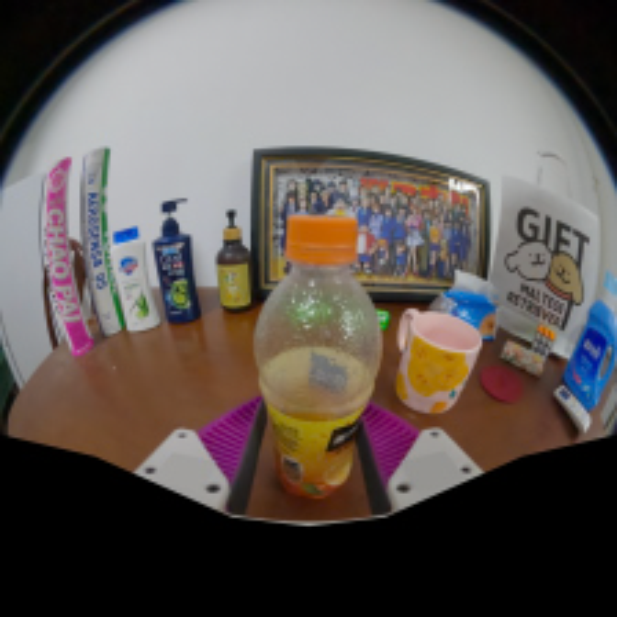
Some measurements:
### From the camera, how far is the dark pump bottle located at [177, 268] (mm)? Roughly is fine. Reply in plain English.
In this image, the depth of the dark pump bottle located at [177, 268] is roughly 394 mm.

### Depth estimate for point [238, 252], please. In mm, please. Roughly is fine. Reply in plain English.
Point [238, 252] lies at roughly 445 mm from the camera.

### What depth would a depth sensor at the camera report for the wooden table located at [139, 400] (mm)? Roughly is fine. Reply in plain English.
The wooden table located at [139, 400] appears at a camera distance of 242 mm.

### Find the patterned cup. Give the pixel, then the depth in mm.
[436, 359], 218 mm

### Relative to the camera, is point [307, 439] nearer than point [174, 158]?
Yes.

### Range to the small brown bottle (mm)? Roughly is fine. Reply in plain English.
From where the picture was taken, the small brown bottle is about 447 mm away.

